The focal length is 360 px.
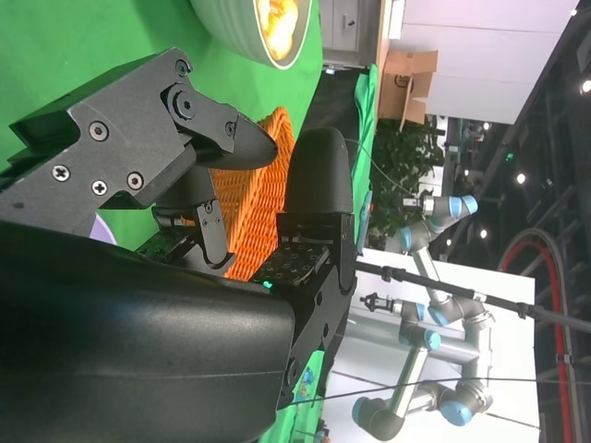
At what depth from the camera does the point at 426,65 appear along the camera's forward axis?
8.049 ft

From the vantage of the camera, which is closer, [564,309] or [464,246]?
[564,309]

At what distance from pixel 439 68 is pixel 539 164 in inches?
160.17

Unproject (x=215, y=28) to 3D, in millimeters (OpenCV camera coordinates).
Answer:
(-81, -185, 343)

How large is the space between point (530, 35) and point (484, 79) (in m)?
0.389

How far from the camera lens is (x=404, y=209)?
1384 millimetres

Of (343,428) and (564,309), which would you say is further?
(564,309)

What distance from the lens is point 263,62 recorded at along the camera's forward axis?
0.370 m

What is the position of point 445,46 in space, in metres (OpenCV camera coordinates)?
(1.036, -1.237, 2.533)

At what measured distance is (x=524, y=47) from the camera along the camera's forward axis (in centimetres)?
242.0

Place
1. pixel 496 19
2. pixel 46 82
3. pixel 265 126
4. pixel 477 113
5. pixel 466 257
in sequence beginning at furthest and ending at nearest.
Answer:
1. pixel 466 257
2. pixel 477 113
3. pixel 496 19
4. pixel 265 126
5. pixel 46 82

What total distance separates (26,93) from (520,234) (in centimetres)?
675.2

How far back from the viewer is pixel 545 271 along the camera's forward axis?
5.274 m

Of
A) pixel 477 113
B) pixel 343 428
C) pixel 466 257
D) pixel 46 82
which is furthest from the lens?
pixel 466 257

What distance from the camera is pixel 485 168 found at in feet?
19.824

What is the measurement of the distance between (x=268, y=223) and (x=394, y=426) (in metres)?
1.224

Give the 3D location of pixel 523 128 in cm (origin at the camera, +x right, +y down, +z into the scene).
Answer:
(369.1, -151.7, 588.6)

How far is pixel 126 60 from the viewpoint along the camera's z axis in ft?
0.965

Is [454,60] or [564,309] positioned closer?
[454,60]

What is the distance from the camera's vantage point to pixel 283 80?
66.0 cm

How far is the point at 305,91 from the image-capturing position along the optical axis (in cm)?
80.7

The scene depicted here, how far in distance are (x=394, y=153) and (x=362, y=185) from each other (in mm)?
3617

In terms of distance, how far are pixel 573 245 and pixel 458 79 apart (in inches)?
127.26
